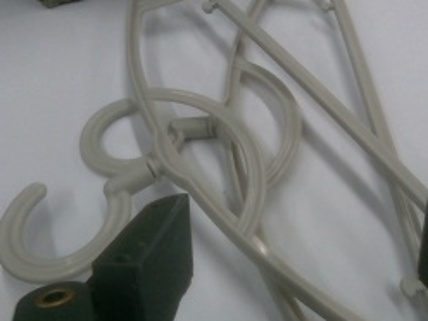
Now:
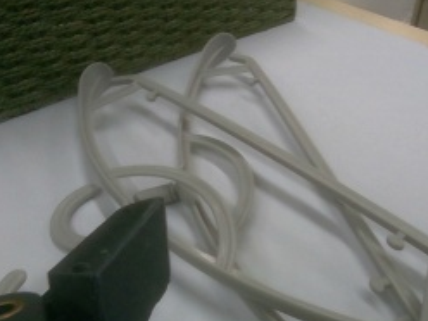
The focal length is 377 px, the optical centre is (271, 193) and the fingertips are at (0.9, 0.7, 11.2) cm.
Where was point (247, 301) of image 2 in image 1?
[264, 275]
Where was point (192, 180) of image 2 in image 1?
[232, 120]
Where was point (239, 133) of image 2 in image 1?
[295, 73]
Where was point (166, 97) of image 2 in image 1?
[224, 11]
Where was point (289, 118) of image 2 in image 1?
[358, 62]
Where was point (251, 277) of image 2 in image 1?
[273, 246]
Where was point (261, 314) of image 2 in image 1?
[275, 293]
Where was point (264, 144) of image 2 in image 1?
[322, 92]
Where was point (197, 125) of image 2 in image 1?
[253, 50]
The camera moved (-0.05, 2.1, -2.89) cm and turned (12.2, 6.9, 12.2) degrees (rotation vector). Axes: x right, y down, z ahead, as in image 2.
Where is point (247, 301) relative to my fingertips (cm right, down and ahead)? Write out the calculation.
In image 1: (264, 275)
Lens distortion: small
Without the rotation = (264, 275) rotated by (-12.2, -6.9, -12.2) degrees = (244, 370)
Parallax in y = 370 - 301 = 69 px
Pixels from centre = 370 - 193 = 177 px
Depth = (focal length * move down - pixels from centre * move ahead) / parallax = (377 * 2.1 - 177 * (-2.89)) / 69 = (791.7 - (-511.53)) / 69 = 1303.23 / 69 = 18.9 cm
Right of the camera = (x - centre x) * depth / focal length = (247 - 271) * 18.9 / 377 = -1.2 cm
Down from the camera = (y - centre y) * depth / focal length = (301 - 193) * 18.9 / 377 = 5.4 cm
Offset = (right, down, depth) - fingertips = (-1.2, 5.4, 18.9) - (0.9, 0.7, 11.2) = (-2.1, 4.7, 7.7) cm
Would the fingertips close on that exact spot? no
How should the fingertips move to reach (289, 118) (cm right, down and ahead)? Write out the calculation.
In image 1: (358, 62)
Lens distortion: small
Without the rotation = (358, 62) rotated by (-12.2, -6.9, -12.2) degrees = (289, 138)
Parallax in y = 138 - 118 = 20 px
Pixels from centre = 138 - 193 = -55 px
Depth = (focal length * move down - pixels from centre * move ahead) / parallax = (377 * 2.1 - (-55) * (-2.89)) / 20 = (791.7 - 158.95) / 20 = 632.75 / 20 = 31.6 cm
Right of the camera = (x - centre x) * depth / focal length = (289 - 271) * 31.6 / 377 = 1.5 cm
Down from the camera = (y - centre y) * depth / focal length = (118 - 193) * 31.6 / 377 = -6.3 cm
Offset = (right, down, depth) - fingertips = (1.5, -6.3, 31.6) - (0.9, 0.7, 11.2) = (0.6, -7.0, 20.4) cm
Would the fingertips close on that exact spot? no
